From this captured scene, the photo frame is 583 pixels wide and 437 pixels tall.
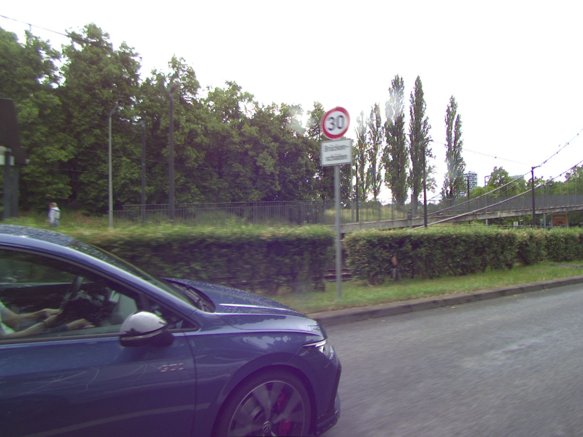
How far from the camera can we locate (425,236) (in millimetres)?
10071

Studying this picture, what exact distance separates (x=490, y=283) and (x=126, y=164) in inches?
1225

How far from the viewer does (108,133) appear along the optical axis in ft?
93.0

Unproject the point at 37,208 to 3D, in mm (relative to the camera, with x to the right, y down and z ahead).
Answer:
(-20745, -782, 28235)

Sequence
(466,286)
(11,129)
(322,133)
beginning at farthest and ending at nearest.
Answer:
(11,129), (466,286), (322,133)

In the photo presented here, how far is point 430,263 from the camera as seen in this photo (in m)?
10.2

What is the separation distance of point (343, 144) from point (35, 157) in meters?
29.9

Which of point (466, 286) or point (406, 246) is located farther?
point (406, 246)

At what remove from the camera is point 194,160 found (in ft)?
115

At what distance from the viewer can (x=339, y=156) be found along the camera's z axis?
6.61m

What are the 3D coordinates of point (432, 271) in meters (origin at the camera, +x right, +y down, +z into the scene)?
(4.02, 1.47, 10.51)

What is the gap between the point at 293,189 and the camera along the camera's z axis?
4326 centimetres

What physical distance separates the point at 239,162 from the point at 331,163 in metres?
34.9

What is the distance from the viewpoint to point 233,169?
134 feet

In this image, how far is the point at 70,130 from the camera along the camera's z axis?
33.0m

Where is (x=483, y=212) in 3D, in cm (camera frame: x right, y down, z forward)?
(1357, -39, 2615)

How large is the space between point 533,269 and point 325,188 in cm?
3660

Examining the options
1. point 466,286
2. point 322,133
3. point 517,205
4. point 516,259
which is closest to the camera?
point 322,133

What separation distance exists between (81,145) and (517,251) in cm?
3269

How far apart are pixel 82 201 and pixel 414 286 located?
104 ft

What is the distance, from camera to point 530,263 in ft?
43.3

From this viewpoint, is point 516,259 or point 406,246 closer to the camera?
point 406,246
